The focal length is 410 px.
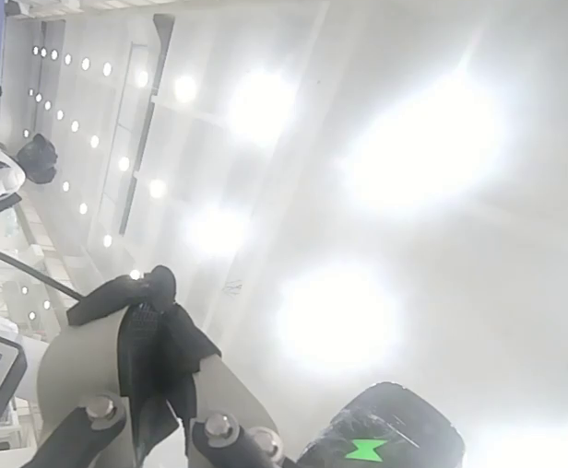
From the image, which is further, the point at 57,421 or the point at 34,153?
the point at 34,153

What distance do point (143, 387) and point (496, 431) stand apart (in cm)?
266.9

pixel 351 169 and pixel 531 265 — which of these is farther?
pixel 351 169

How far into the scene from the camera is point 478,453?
7.419 ft

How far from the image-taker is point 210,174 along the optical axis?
4.42 m

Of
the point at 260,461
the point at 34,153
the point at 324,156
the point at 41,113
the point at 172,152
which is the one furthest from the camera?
the point at 41,113

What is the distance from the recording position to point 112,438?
76 mm

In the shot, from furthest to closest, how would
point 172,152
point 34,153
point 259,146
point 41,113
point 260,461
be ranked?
1. point 41,113
2. point 172,152
3. point 259,146
4. point 34,153
5. point 260,461

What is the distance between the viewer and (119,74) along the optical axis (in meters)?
5.95

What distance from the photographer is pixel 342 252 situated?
10.286 feet

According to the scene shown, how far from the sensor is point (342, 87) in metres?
3.31

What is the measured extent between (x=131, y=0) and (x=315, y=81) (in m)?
3.11

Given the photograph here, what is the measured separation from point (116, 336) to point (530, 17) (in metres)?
2.95

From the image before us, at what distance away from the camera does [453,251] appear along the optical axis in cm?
270.1

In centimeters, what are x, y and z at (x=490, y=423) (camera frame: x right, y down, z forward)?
(104.2, 103.3, 237.9)

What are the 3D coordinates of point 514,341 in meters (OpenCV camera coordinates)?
(1.123, 0.598, 2.438)

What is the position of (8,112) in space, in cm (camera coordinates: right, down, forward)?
(-437.0, -194.2, 615.4)

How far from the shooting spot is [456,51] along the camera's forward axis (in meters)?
2.84

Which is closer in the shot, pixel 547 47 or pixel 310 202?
pixel 547 47

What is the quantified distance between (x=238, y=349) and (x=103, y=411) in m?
3.90

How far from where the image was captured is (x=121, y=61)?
590.6 centimetres

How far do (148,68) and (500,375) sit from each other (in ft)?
16.37

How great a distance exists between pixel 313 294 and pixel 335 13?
190.0cm
